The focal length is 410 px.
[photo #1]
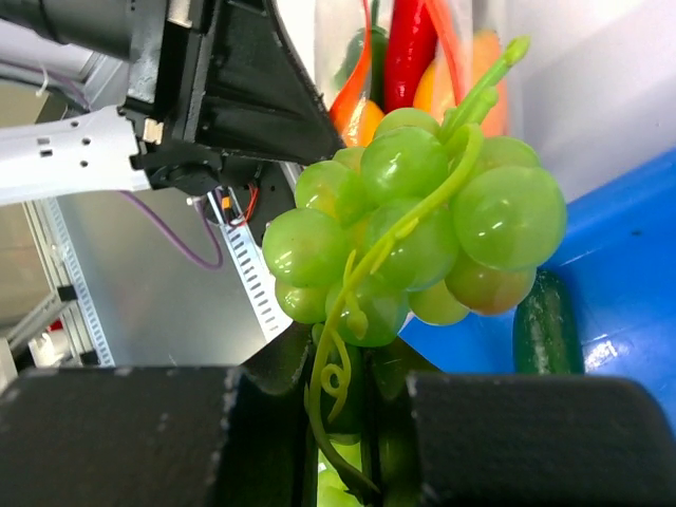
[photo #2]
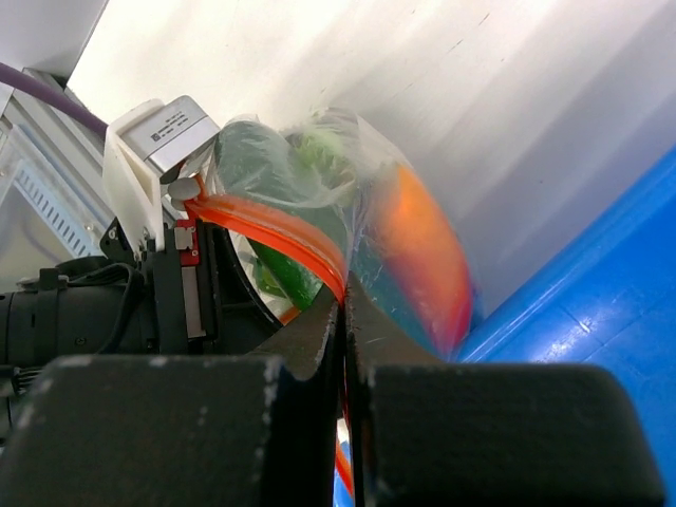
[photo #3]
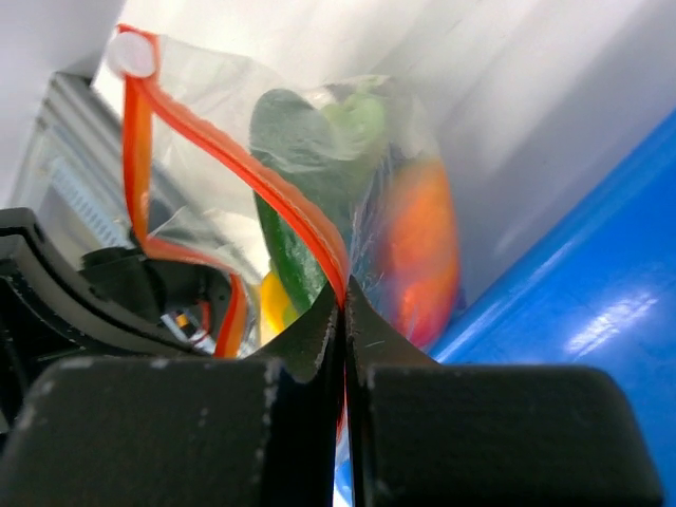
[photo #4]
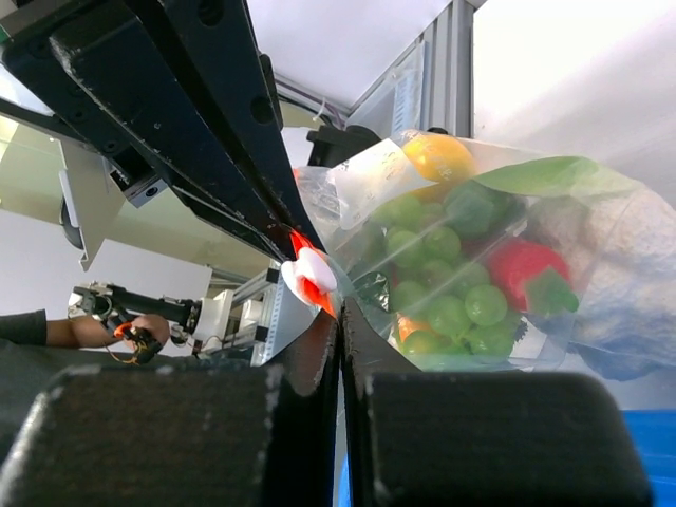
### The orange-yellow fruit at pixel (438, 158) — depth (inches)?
8.7

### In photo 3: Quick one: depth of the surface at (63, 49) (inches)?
20.4

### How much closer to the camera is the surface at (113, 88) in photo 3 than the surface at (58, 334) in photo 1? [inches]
10.4

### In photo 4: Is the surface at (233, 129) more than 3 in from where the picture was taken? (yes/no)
Yes.

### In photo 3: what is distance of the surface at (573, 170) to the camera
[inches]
12.3

